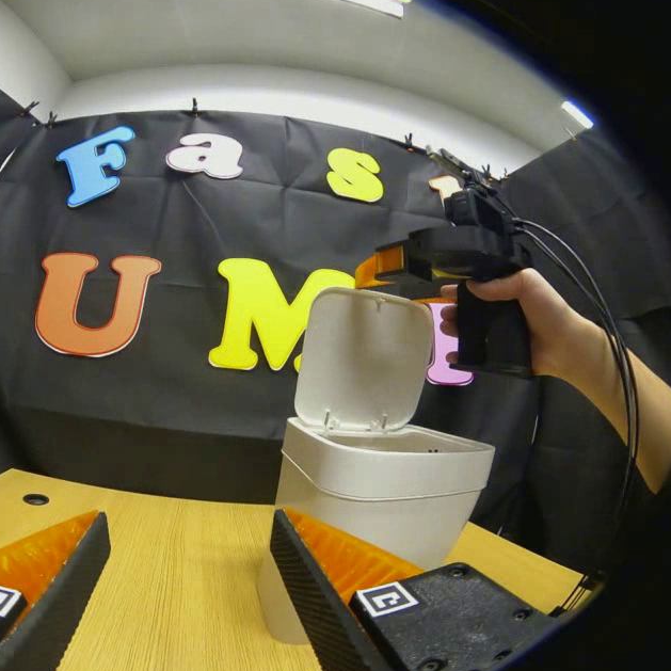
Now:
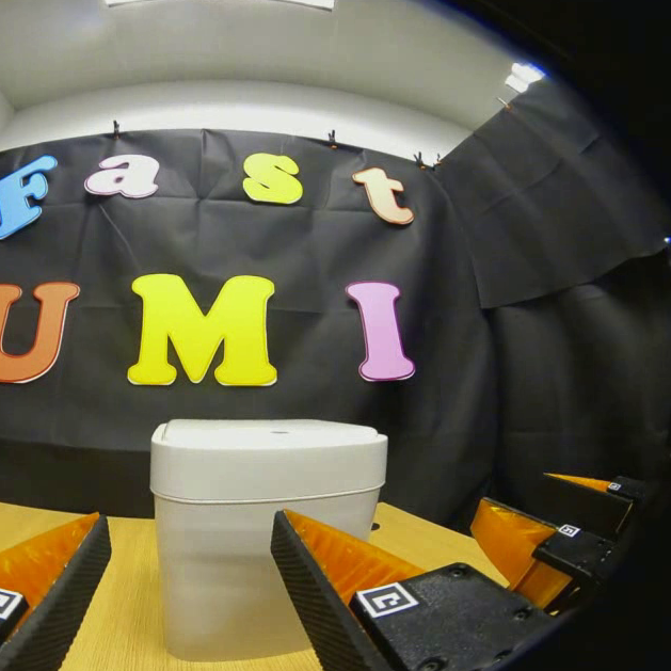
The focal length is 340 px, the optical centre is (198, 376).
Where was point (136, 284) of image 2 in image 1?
[221, 266]
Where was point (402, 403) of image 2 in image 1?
[456, 409]
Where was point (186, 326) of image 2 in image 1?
[270, 313]
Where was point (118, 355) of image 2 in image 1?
[200, 336]
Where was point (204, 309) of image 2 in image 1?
[288, 298]
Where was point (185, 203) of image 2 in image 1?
[270, 189]
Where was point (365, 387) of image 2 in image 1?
[429, 390]
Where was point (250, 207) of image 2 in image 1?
[333, 201]
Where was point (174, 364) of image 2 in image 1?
[256, 350]
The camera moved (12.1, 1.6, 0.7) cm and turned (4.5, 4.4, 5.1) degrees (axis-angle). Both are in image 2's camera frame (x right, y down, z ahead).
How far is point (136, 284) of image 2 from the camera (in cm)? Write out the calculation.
Match in image 1: (221, 266)
Lens distortion: too large to triangulate
Depth by eye ~ 76.8 cm
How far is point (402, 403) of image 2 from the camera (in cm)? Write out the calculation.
Match in image 1: (456, 409)
Lens distortion: too large to triangulate
Depth by eye ~ 75.3 cm
